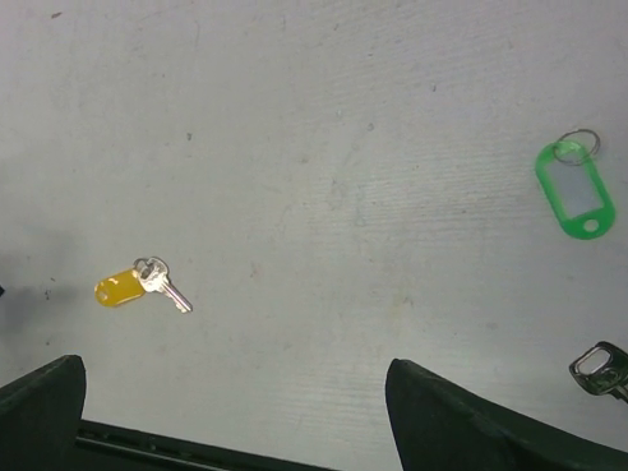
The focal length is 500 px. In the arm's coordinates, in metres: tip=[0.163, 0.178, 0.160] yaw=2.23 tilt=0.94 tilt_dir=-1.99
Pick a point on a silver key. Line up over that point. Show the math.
Silver key: at (603, 370)
Going straight down, the gripper lands at: (394, 320)
Offset right in the picture ≈ 0.100 m
Offset up in the picture ≈ -0.018 m
Picture right, in the arm's axes = (cos(yaw), sin(yaw)) = (cos(2.23), sin(2.23)) = (-0.612, 0.790)
Picture up, in the arm's axes = (-sin(yaw), cos(yaw)) = (-0.790, -0.612)
Move = offset right * picture right + offset up * picture up = 0.100 * (-0.612, 0.790) + (-0.018) * (-0.790, -0.612) = (-0.047, 0.090) m
Goal = tip + move = (0.163, 0.178) + (-0.047, 0.090) = (0.116, 0.268) m
Distance to move = sqrt((-0.047)^2 + 0.090^2) = 0.102 m
Lined up before the move (within 0.02 m)? 0.102 >= 0.02, so no
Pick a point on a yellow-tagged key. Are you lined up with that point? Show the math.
Yellow-tagged key: at (121, 287)
Going straight down, the gripper lands at: (394, 320)
Offset right in the picture ≈ -0.211 m
Offset up in the picture ≈ 0.013 m
Picture right, in the arm's axes = (cos(yaw), sin(yaw)) = (cos(2.23), sin(2.23)) = (-0.612, 0.790)
Picture up, in the arm's axes = (-sin(yaw), cos(yaw)) = (-0.790, -0.612)
Move = offset right * picture right + offset up * picture up = -0.211 * (-0.612, 0.790) + 0.013 * (-0.790, -0.612) = (0.119, -0.175) m
Goal = tip + move = (0.163, 0.178) + (0.119, -0.175) = (0.282, 0.003) m
Distance to move = sqrt(0.119^2 + (-0.175)^2) = 0.212 m
Lined up (within 0.02 m)? 0.212 >= 0.02, so no
